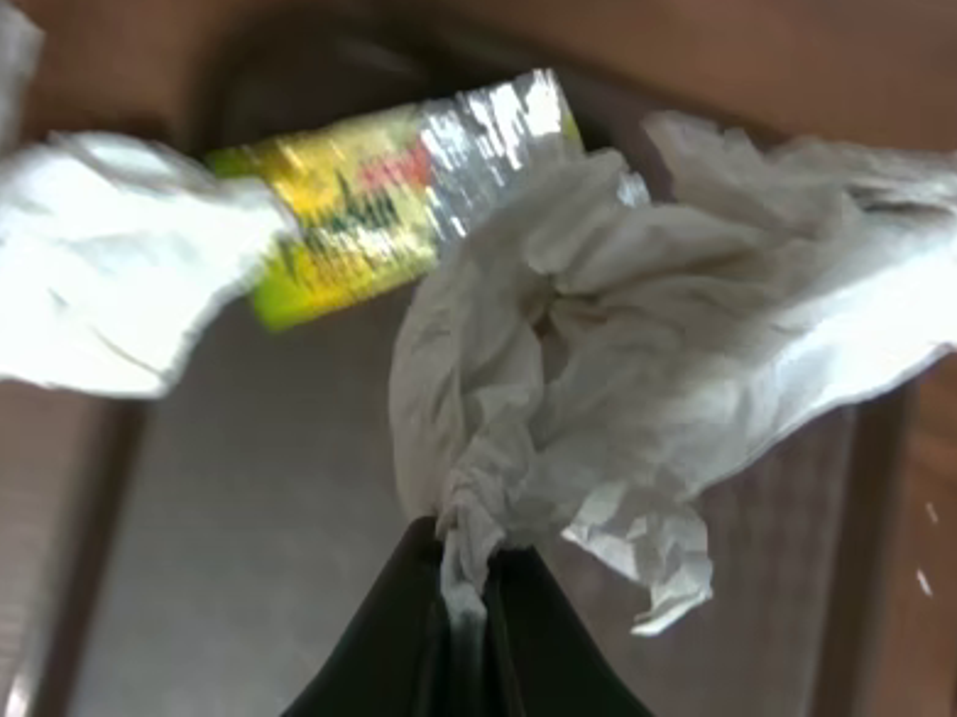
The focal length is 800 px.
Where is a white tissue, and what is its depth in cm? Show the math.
Pixel: (121, 243)
Opposite edges: (96, 392), (151, 146)
Size in pixels = √((151 − 96)² + (392 − 146)²) = 252 px
Actual size ≈ 7.2 cm
Depth = focal length × actual size / size in pixels = 800 × 7.2 / 252 = 22.9 cm
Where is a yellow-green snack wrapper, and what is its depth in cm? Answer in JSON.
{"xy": [392, 179], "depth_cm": 25.9}
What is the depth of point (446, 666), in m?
0.07
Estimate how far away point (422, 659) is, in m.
0.06
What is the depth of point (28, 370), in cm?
21.9
